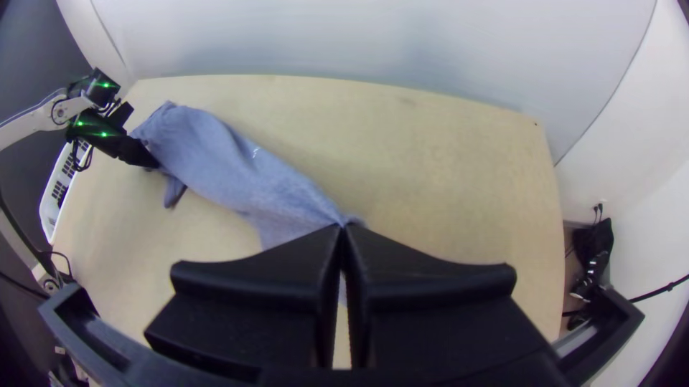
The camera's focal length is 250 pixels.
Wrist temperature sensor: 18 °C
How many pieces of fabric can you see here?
There is one piece of fabric.
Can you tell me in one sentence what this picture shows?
A gripper with dark jaws holds part of a bluish-grey cloth over a pale tabletop, while another robot arm with green lights holds the cloth's far end.
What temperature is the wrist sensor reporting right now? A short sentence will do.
The wrist sensor is reporting 18 °C.
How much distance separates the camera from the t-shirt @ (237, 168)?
0.35 metres.
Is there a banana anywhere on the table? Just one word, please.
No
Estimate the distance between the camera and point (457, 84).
0.55 metres.
